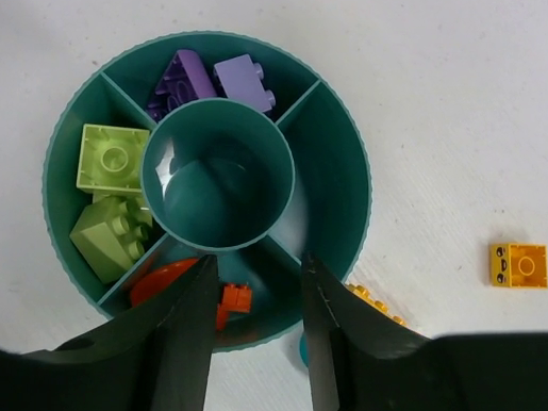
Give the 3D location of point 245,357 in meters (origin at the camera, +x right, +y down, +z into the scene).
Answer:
(-0.019, 0.101, 0.278)

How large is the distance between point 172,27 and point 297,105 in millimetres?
143

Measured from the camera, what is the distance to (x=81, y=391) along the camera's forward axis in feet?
0.155

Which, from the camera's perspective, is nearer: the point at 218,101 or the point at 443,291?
the point at 218,101

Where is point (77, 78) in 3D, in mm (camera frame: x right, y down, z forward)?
(-133, -86, 283)

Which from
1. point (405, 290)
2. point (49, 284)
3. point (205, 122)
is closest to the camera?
point (205, 122)

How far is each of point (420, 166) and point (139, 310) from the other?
27.2 cm

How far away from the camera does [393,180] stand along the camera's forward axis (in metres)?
0.314

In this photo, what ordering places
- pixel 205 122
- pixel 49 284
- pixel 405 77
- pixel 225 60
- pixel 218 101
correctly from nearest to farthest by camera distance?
pixel 218 101, pixel 205 122, pixel 225 60, pixel 49 284, pixel 405 77

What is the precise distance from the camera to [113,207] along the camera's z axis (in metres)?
0.211

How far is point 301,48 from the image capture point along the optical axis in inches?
12.39

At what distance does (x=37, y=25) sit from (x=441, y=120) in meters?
0.299

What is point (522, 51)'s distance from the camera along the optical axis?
351 millimetres

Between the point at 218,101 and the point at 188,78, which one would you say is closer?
the point at 218,101

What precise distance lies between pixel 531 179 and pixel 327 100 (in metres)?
0.220

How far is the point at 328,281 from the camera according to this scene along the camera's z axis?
0.113 m

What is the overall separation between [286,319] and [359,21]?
0.788 ft

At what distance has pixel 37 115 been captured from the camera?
0.274 metres

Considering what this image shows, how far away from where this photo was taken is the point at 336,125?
0.721 feet

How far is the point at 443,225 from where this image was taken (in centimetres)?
31.7

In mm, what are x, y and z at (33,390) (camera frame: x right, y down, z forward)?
(-24, 18, 41)

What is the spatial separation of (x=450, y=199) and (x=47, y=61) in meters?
0.304

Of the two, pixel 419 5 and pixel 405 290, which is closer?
pixel 405 290
